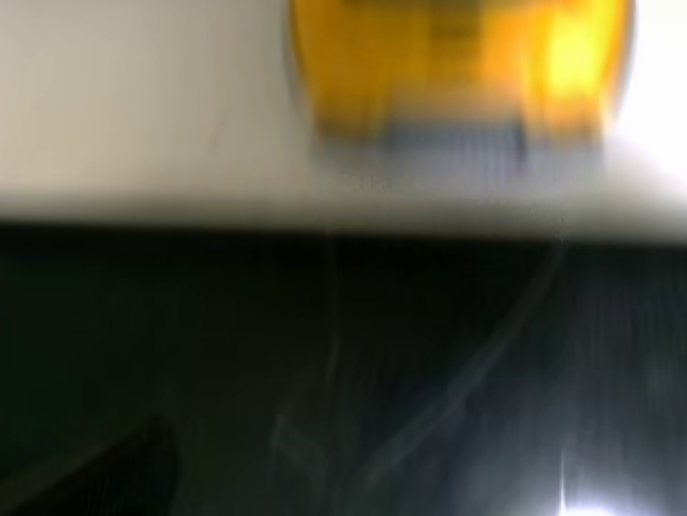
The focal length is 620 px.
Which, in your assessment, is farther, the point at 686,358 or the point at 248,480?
the point at 248,480

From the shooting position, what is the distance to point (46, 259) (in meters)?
0.255

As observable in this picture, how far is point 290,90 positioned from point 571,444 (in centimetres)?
15.7

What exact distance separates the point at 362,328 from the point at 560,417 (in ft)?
0.261

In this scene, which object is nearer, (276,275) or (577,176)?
(577,176)

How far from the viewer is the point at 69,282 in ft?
0.828

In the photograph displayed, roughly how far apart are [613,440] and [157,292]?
0.586 ft

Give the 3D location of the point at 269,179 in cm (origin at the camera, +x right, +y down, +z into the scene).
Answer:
(-1.6, -1.7, 14.3)

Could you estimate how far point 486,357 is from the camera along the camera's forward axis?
22.1 cm

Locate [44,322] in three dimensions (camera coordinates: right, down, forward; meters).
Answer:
(-0.112, 0.025, 0.252)

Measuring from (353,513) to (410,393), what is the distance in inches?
1.87

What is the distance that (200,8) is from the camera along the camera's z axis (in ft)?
0.491

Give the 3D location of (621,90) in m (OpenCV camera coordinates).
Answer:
(0.062, -0.037, 0.130)

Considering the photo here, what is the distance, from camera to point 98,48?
0.153m

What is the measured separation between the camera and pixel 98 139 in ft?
0.495

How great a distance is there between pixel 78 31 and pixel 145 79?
20 millimetres

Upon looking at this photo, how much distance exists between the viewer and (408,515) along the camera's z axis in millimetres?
219

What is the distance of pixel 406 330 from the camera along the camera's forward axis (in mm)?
227

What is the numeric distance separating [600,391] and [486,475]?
0.051 meters

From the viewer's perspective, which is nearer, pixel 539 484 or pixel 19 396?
pixel 539 484

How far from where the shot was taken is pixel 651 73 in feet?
0.425

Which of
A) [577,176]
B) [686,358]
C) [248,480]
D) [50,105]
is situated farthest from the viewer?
[248,480]

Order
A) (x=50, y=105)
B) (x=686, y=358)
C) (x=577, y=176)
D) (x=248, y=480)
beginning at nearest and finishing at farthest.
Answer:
1. (x=577, y=176)
2. (x=50, y=105)
3. (x=686, y=358)
4. (x=248, y=480)
